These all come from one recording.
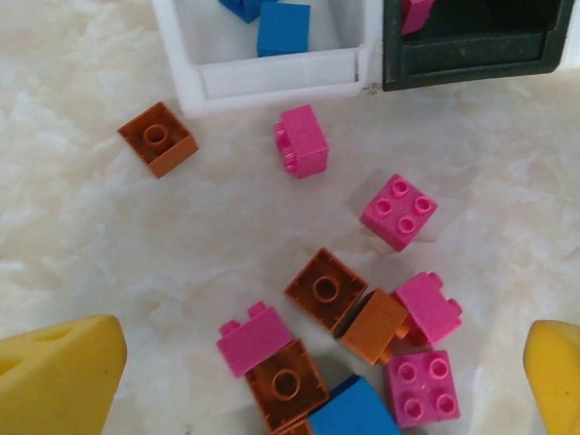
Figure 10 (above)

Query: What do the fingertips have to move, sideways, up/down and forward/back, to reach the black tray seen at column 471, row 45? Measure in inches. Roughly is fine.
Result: Right: 4 inches / up: 2 inches / forward: 8 inches
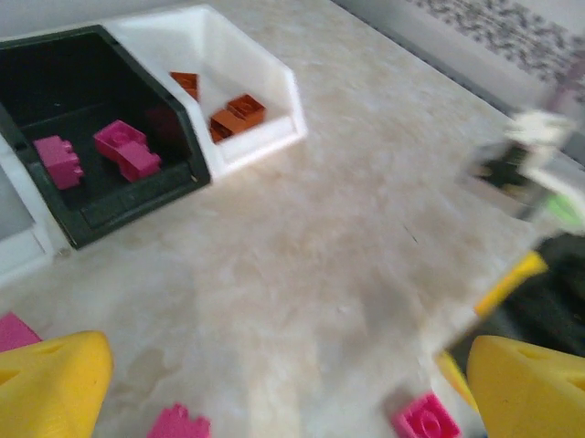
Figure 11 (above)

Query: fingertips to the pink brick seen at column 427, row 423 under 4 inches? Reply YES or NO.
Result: NO
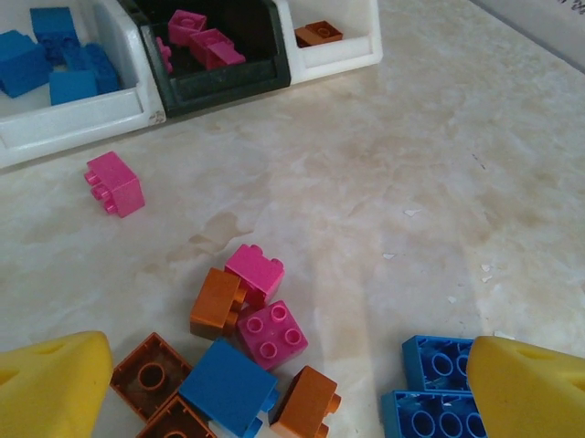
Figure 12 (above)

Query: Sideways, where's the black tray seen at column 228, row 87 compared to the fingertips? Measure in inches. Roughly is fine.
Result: Left: 2 inches
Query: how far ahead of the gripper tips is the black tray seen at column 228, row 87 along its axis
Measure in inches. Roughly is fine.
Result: 10 inches
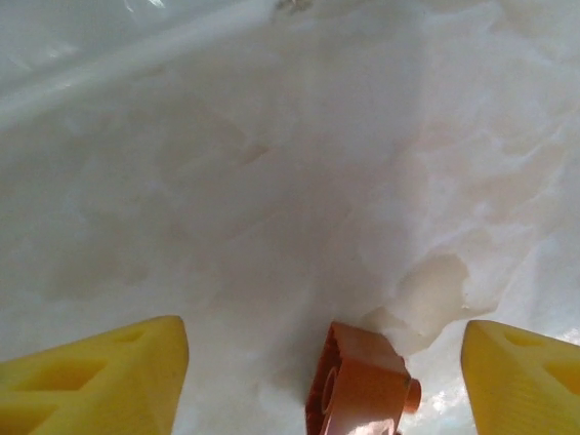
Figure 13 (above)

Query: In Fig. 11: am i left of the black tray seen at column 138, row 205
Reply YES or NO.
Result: NO
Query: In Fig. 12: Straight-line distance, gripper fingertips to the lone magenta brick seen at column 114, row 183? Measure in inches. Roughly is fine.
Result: 7 inches
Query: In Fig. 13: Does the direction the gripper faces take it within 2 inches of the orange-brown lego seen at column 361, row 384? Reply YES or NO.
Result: YES
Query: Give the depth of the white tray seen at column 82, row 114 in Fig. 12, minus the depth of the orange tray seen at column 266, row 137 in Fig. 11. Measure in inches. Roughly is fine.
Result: -4 inches
